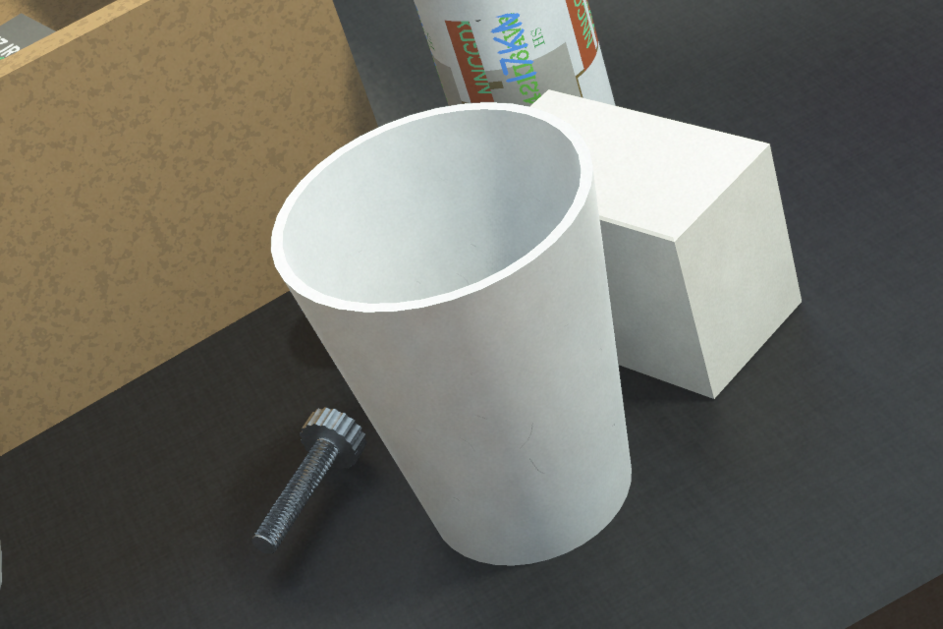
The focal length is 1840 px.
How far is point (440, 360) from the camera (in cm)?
44.7
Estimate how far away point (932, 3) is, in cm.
66.4
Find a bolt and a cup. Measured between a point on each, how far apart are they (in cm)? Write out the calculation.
Bolt: pixel (325, 451), depth ≈ 54.9 cm
Cup: pixel (483, 355), depth ≈ 44.8 cm
Difference across the image ≈ 5.6 cm
Depth difference = 54.9 − 44.8 = 10.1 cm
Distance = √(difference across the image² + depth difference²) = √(5.6² + 10.1²) = 11.5 cm
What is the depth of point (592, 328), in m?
0.469
